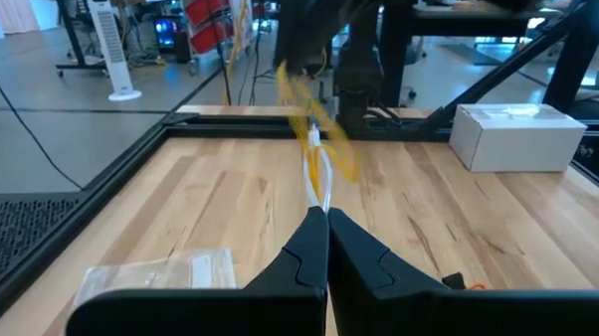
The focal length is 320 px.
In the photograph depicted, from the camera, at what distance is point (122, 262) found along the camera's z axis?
14.12 inches

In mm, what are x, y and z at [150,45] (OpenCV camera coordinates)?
(-1931, -1595, 4163)

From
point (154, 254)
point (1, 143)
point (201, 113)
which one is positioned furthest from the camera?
point (1, 143)

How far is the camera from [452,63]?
3.99 meters

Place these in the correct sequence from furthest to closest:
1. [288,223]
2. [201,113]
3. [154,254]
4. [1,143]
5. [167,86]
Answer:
[167,86], [1,143], [201,113], [288,223], [154,254]

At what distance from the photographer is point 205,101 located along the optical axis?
2.99 meters

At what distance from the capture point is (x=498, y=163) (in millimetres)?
510

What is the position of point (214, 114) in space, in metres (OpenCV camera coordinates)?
(-0.193, -0.120, 0.730)

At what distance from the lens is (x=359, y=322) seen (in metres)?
0.07

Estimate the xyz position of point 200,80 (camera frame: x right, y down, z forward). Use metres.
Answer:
(-1.110, -0.987, 3.610)

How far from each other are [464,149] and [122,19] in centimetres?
419.3

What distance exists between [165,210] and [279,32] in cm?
36.1

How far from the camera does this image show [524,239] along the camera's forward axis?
38.8cm

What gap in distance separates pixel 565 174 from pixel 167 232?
0.61 metres

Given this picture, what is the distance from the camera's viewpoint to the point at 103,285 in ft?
1.09

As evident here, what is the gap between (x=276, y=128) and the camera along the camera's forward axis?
639mm

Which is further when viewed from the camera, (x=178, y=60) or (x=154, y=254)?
(x=178, y=60)

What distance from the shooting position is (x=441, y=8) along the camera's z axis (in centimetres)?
89.3

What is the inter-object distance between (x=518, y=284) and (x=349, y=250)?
349 millimetres

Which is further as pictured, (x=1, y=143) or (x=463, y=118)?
(x=1, y=143)

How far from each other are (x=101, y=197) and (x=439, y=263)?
446 millimetres

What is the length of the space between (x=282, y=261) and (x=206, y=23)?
3.92 m

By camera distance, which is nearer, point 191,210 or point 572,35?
point 191,210
